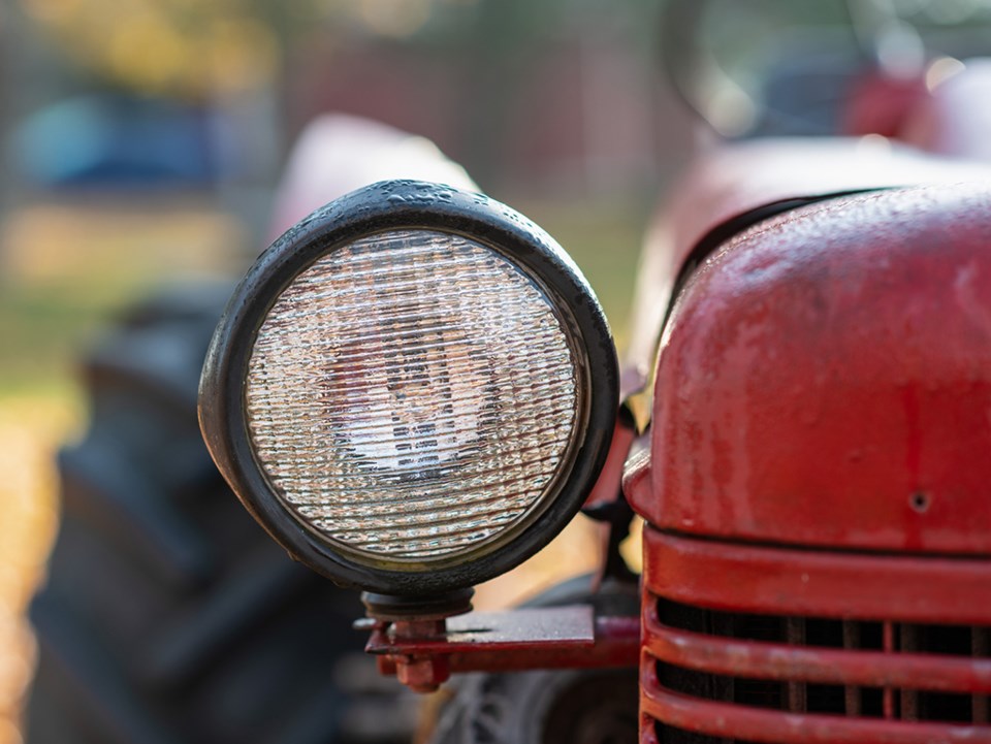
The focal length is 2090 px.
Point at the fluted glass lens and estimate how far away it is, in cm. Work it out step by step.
Pixel: (412, 394)
Edges: (260, 462), (564, 329)
Size in the image = √((564 - 260)² + (462 - 329)²) = 332 px
Physical size ≈ 11.0 cm
Distance = focal length × physical size / size in the image = 2090 × 11.0 / 332 = 69.2 cm
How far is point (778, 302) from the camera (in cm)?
65.8
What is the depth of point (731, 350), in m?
0.662
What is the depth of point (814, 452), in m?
0.644
